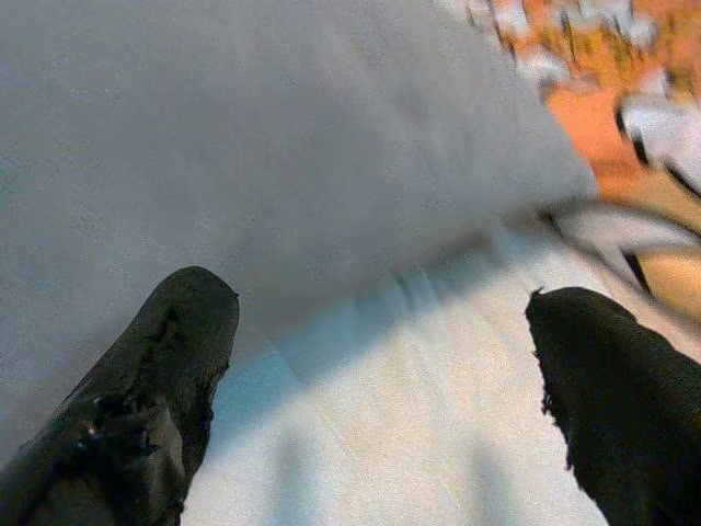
is the pillow at (273, 132) closer than 27 cm to the camera
yes

What distance separates the spot at pixel (630, 490) from the spot at pixel (228, 111)? A rough figure will do.
13 cm

The spot at pixel (228, 111) vs the spot at pixel (680, 202): is the first one nearer the camera?
yes

From where this photo was taken, how far away is the spot at pixel (394, 351)? A rough figure will do.
23 cm

Do you think the spot at pixel (630, 490) or the spot at pixel (65, 310) is closer to the camera?
the spot at pixel (630, 490)

Of the spot at pixel (479, 70) and the spot at pixel (692, 68), which sits deeper in the scene?
the spot at pixel (692, 68)

